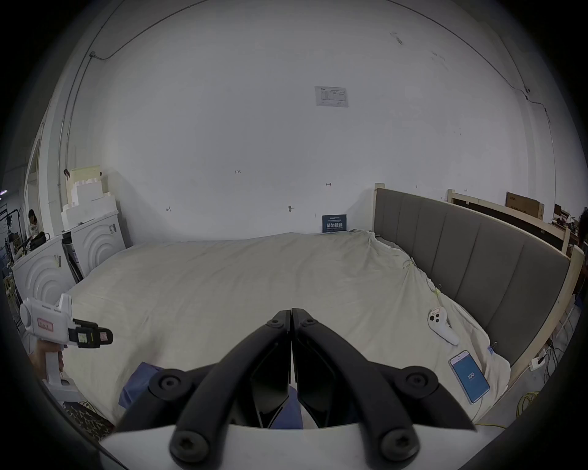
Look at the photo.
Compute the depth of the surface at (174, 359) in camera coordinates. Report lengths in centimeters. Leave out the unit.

30.5

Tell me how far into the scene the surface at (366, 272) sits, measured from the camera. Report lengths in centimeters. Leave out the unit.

64.8

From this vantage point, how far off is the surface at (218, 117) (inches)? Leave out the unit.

37.6

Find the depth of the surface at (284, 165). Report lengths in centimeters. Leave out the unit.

109.0

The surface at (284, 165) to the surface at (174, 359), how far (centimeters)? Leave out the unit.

113.9

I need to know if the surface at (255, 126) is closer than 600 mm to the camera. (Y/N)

N

